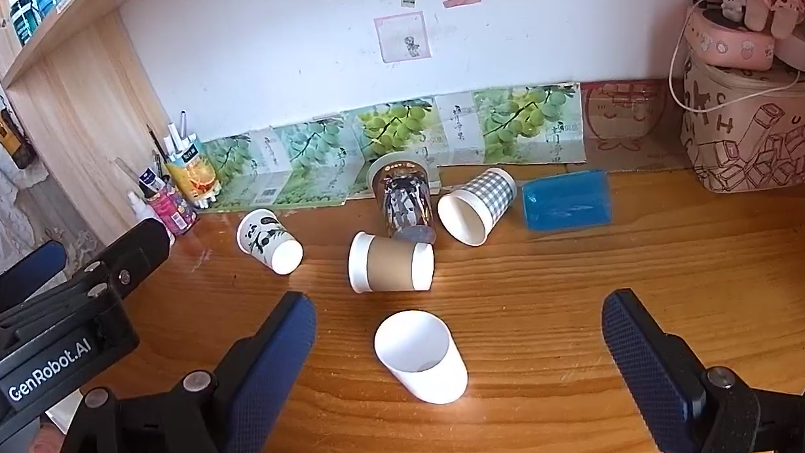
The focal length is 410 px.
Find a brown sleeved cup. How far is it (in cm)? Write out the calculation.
Position in the image: (391, 261)
Endpoints: (348, 262), (434, 262)
Size in pixels = 434 − 348 = 86 px
True size ≈ 9.7 cm
Depth = focal length × true size ÷ size in pixels = 410 × 9.7 ÷ 86 = 46.2 cm
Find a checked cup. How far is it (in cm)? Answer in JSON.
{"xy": [475, 206], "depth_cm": 46.3}
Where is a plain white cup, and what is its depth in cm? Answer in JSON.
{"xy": [420, 356], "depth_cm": 31.9}
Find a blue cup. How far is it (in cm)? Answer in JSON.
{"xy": [565, 206], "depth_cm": 46.2}
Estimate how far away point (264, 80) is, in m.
0.618
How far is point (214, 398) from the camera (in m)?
0.065
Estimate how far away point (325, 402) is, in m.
0.368
